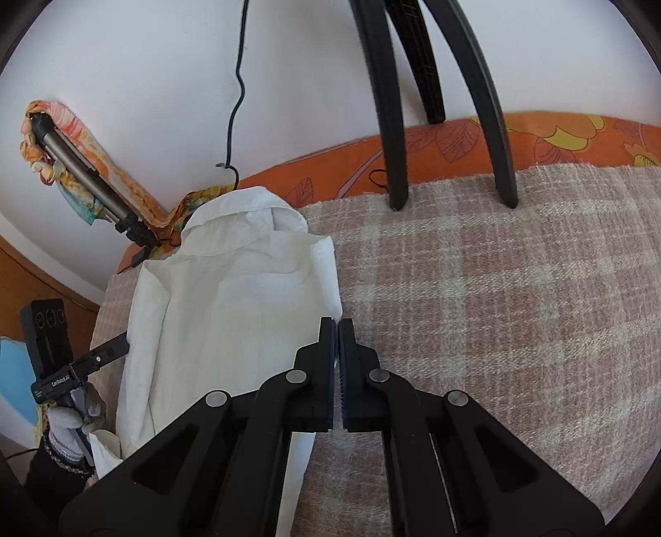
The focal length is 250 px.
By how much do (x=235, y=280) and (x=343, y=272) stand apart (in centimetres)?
8.8

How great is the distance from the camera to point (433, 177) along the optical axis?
14.9cm

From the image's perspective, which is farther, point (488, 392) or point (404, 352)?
point (404, 352)

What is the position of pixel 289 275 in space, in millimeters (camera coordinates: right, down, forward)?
(-27, 9, 161)

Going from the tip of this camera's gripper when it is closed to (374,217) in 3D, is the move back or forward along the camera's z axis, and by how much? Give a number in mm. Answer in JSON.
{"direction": "forward", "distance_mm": 22}

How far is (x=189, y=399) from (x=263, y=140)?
0.233 metres

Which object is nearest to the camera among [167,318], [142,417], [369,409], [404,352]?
[369,409]

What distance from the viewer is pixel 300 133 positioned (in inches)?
8.27

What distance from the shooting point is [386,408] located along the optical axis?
0.067m

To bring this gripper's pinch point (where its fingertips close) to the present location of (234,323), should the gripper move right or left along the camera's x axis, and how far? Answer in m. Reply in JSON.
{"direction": "left", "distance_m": 0.072}

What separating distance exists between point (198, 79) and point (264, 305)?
0.655 feet

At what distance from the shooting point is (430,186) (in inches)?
5.65

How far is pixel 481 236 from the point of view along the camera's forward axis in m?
0.114

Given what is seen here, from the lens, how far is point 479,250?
0.111m

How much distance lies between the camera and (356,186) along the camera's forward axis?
0.579 feet

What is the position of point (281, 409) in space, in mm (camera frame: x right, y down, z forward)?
(-14, 42, 62)

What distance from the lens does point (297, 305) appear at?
0.481 ft

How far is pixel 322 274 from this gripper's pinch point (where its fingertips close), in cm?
3.2

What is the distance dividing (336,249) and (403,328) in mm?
64

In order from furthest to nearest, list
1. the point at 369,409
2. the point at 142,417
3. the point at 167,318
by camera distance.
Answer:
1. the point at 167,318
2. the point at 142,417
3. the point at 369,409

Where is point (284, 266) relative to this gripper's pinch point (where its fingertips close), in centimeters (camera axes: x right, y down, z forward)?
(-3.2, -3.3, 3.7)

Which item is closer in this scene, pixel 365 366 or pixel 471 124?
pixel 365 366

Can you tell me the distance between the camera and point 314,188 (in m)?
0.199

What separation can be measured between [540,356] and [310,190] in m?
0.190

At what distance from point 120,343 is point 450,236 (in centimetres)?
28.3

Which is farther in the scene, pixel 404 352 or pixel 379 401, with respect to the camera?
pixel 404 352

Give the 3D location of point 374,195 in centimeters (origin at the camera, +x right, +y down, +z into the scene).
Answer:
(2.8, -4.3, 16.1)
